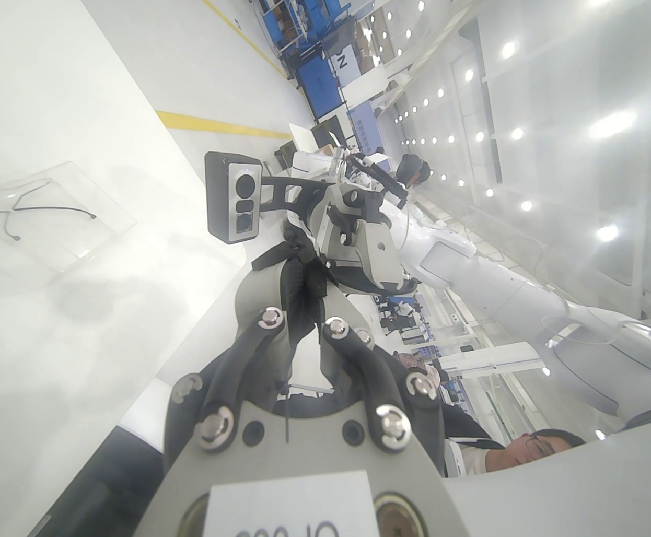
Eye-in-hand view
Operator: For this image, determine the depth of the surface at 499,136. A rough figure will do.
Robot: About 455 centimetres.
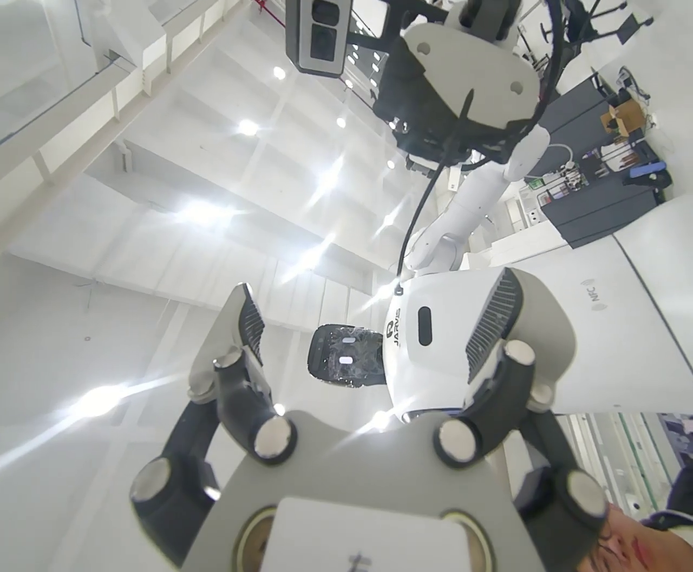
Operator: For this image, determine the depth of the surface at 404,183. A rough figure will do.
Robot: About 734 centimetres.
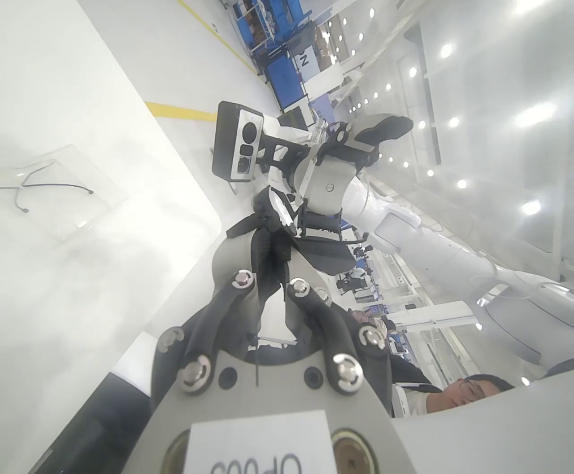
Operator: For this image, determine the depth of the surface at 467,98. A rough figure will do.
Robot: About 363 centimetres.
